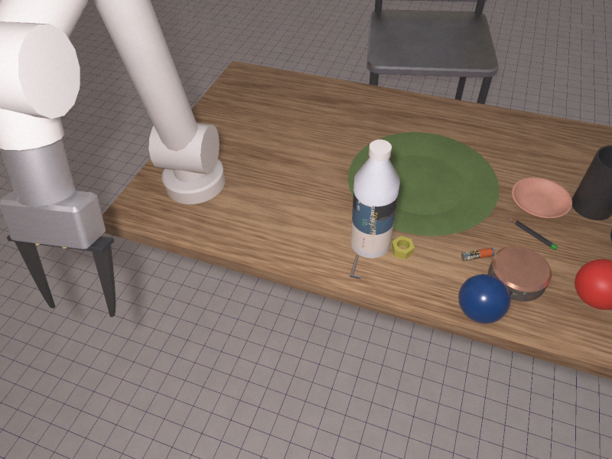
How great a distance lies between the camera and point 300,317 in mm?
1570

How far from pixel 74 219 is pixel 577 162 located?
34.13 inches

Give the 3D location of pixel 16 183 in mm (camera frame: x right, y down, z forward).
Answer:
(-296, -47, 503)

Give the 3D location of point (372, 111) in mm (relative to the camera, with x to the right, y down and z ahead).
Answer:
(143, -253, 1053)

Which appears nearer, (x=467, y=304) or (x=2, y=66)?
(x=2, y=66)

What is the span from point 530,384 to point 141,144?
1759mm

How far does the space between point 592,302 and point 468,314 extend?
0.18m

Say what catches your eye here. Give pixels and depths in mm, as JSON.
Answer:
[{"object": "bowl", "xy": [542, 197], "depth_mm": 867}, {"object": "bottle", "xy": [374, 202], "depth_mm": 699}, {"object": "nut", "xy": [401, 252], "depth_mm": 783}, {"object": "ball", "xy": [484, 298], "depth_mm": 668}]

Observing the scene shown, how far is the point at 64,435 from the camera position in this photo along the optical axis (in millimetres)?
1353

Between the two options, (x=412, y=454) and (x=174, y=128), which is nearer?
(x=174, y=128)

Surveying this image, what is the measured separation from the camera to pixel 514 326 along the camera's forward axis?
2.329ft

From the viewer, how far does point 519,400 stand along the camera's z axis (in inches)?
54.05

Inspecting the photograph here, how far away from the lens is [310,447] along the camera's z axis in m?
1.31

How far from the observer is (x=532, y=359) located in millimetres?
1449

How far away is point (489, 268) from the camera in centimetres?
76.4

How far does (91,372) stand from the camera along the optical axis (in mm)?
1470

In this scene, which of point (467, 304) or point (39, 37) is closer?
point (39, 37)

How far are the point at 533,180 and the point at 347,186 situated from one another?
0.33 metres
